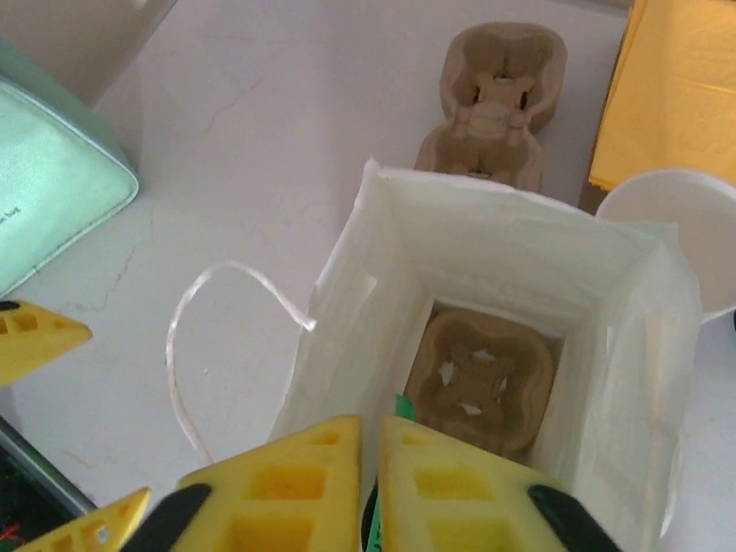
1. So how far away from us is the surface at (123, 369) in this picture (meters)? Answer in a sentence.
The estimated depth of the surface at (123, 369) from the camera is 0.477 m.
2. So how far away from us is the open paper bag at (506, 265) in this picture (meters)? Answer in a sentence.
The estimated depth of the open paper bag at (506, 265) from the camera is 0.248 m.
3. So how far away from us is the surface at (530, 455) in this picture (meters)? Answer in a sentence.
The estimated depth of the surface at (530, 455) from the camera is 0.343 m.
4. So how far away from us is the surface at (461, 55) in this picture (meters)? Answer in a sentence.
The estimated depth of the surface at (461, 55) from the camera is 0.423 m.
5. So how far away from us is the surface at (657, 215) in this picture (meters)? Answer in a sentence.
The estimated depth of the surface at (657, 215) from the camera is 0.252 m.
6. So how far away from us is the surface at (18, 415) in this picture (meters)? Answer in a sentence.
The estimated depth of the surface at (18, 415) from the camera is 0.489 m.
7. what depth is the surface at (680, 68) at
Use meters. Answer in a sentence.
Relative to the camera, the surface at (680, 68) sits at a depth of 0.384 m.
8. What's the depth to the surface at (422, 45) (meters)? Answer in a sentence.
The surface at (422, 45) appears at a camera distance of 0.519 m.
